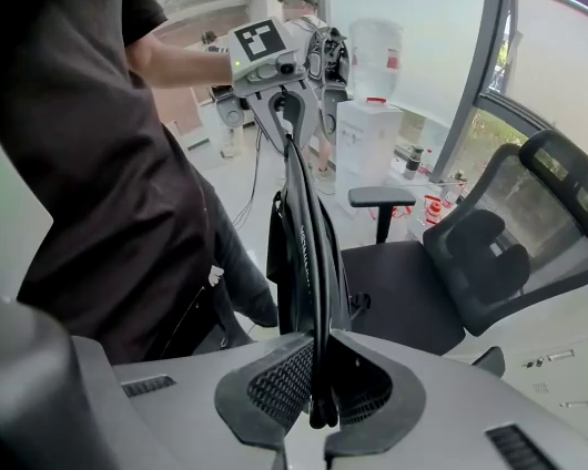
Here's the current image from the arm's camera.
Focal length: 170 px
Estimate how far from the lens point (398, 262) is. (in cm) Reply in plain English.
Point (398, 262) is at a depth of 56.9 cm.
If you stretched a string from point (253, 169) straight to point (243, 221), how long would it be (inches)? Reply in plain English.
The estimated distance from point (243, 221) to point (253, 169) is 35.5 in.
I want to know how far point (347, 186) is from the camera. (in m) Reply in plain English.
Point (347, 186) is at a depth of 1.192 m.
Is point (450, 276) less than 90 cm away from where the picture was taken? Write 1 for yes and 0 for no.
1
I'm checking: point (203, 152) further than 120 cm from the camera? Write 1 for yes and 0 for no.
1
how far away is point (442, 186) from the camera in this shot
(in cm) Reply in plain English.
In camera coordinates, point (442, 186) has a depth of 89.4 cm.
